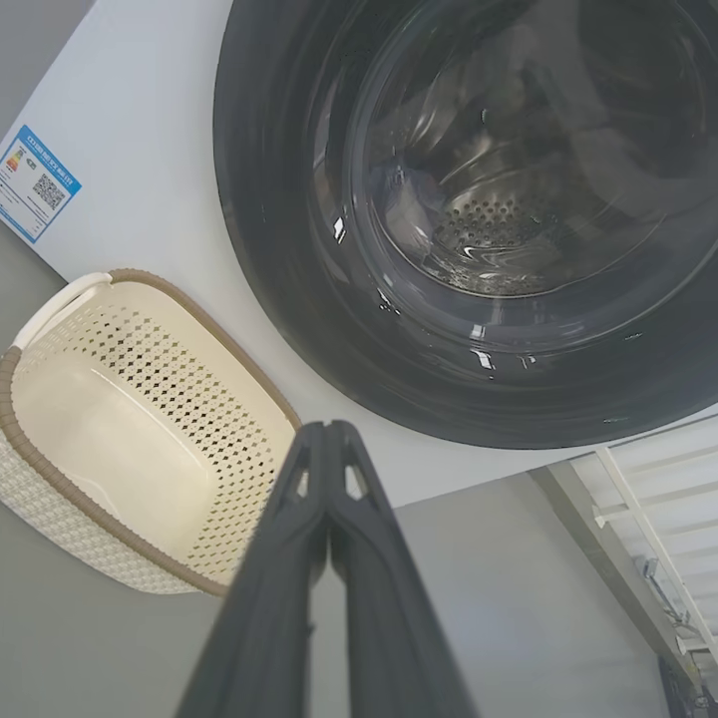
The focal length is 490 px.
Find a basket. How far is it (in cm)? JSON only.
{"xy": [135, 427], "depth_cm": 52.8}
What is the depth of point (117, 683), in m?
0.398
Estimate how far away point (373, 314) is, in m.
0.422
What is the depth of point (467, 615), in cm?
87.8
